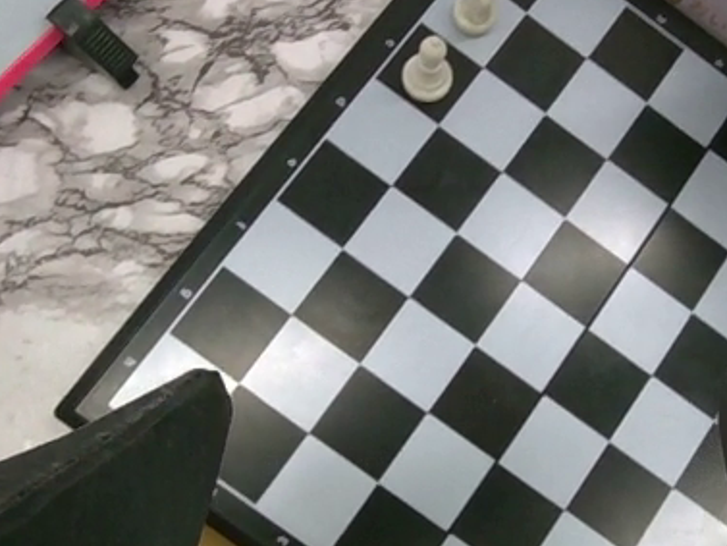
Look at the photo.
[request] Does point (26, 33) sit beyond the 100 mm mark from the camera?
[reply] yes
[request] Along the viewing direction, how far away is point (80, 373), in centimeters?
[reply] I'd estimate 33.9 cm.
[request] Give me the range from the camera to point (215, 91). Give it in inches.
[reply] Depth: 14.1 in.
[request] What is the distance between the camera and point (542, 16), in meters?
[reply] The depth is 0.345 m.
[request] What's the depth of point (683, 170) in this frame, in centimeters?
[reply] It's about 33.4 cm away.
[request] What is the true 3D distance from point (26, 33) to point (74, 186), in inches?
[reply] Close to 2.3 in.
